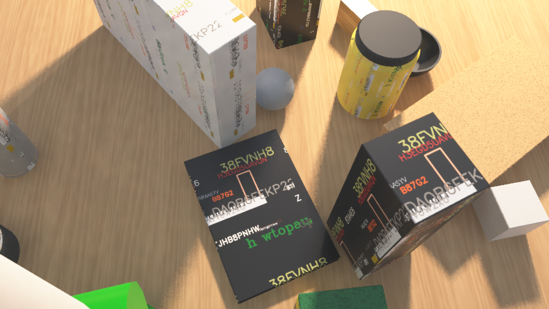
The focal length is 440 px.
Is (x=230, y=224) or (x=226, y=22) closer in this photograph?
(x=226, y=22)

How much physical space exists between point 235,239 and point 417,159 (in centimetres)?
24.2

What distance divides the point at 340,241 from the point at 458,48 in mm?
369

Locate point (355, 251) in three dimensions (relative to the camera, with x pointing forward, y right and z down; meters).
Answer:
(0.486, 0.088, 0.106)

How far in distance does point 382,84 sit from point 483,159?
0.153m

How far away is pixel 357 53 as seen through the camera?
1.717 ft

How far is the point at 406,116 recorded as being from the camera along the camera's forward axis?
561 millimetres

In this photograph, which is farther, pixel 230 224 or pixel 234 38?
pixel 230 224

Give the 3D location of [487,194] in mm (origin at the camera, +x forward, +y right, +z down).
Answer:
(525, 251, 47)

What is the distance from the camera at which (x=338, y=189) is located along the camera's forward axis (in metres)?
0.563

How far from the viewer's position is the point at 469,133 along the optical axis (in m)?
0.553

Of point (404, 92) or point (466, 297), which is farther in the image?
point (404, 92)

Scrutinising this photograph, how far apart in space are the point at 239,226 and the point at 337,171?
14.6 centimetres

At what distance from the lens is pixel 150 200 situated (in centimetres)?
54.5

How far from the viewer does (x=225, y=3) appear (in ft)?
1.446

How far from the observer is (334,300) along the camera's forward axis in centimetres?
46.4

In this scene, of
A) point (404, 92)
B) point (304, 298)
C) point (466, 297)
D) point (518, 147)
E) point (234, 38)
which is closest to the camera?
point (234, 38)

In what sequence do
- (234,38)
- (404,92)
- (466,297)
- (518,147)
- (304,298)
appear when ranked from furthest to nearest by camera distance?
(404,92) → (518,147) → (466,297) → (304,298) → (234,38)

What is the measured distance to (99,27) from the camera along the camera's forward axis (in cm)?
66.8

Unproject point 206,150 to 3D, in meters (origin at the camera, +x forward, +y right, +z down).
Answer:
(0.580, -0.089, -0.005)

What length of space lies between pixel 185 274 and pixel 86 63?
34.2 cm

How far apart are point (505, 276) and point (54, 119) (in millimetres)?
599

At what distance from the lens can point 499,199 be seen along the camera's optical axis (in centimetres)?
51.0
